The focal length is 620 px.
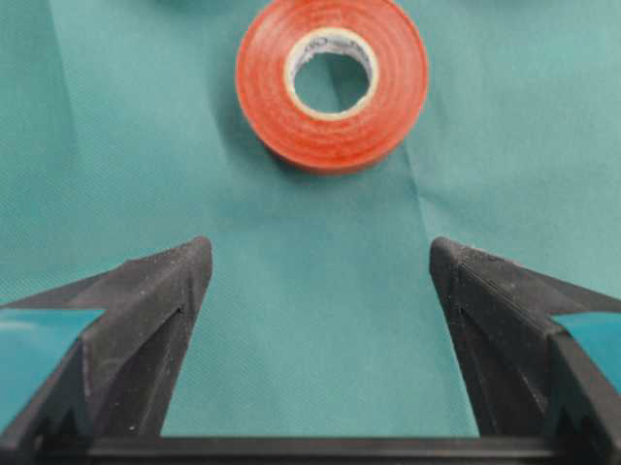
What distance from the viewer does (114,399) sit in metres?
0.128

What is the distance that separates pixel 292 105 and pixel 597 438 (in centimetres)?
17.8

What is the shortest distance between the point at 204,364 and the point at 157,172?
0.265ft

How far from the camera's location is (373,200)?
25.6 centimetres

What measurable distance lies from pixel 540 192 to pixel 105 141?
0.593 feet

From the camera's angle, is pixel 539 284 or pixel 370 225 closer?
pixel 539 284

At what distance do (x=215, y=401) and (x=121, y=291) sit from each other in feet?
0.472

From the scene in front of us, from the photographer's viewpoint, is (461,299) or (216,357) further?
(216,357)

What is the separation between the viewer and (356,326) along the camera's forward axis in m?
0.250

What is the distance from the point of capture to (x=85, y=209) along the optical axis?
10.08 inches

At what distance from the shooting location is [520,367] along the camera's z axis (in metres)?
0.115

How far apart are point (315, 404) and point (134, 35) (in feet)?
0.558

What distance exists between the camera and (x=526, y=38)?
262 mm

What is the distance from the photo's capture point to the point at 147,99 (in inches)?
10.24

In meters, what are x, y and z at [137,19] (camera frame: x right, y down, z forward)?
(-0.071, -0.084, 0.263)

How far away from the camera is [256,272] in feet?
0.831

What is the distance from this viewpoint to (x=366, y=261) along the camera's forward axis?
0.830ft

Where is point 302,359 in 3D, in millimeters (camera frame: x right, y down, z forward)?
(-1, 56, 249)

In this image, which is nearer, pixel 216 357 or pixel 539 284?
pixel 539 284

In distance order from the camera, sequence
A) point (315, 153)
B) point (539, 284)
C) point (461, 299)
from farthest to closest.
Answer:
point (315, 153) > point (461, 299) > point (539, 284)

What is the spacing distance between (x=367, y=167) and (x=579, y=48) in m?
0.104

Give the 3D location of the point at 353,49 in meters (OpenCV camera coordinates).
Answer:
(0.020, -0.068, 0.251)

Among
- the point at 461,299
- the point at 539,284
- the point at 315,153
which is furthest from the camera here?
the point at 315,153
